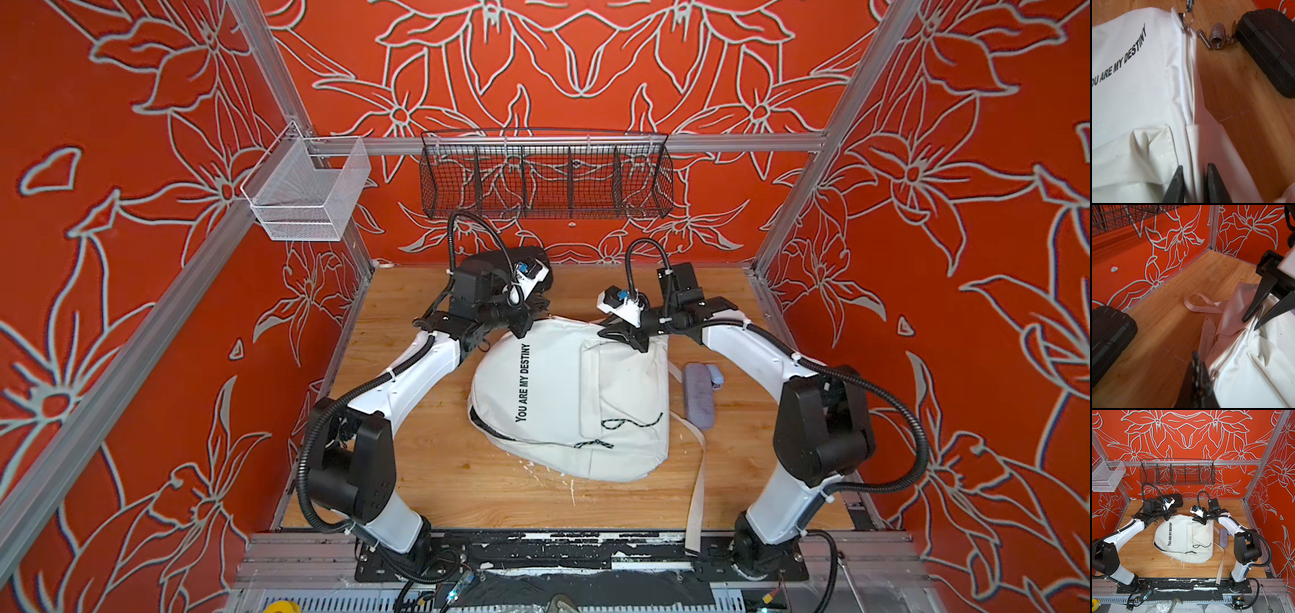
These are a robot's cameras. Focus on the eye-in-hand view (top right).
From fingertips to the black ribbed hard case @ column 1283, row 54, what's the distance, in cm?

About 33.1 centimeters

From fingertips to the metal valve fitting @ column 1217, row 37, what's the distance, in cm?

About 33.1 centimeters

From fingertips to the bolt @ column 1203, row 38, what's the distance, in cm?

About 35.6 centimeters

